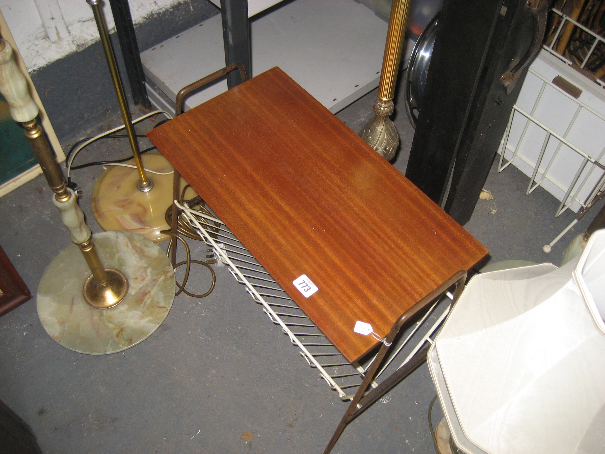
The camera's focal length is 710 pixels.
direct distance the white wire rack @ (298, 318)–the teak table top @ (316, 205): 0.45 m
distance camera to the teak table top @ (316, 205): 1.25 m
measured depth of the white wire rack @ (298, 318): 1.63 m
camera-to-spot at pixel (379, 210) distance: 1.25 m
